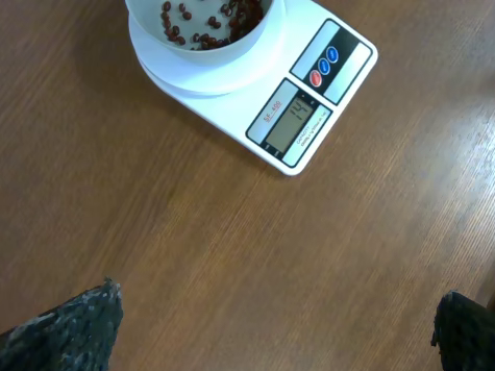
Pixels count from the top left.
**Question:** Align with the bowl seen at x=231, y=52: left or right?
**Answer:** Confirmed: left.

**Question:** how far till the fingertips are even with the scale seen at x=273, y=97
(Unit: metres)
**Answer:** 0.249m ahead.

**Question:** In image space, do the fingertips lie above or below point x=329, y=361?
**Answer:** The fingertips appear above point x=329, y=361 in the picture.

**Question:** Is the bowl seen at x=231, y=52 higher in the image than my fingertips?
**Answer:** Yes.

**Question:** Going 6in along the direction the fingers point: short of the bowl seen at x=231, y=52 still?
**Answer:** Yes

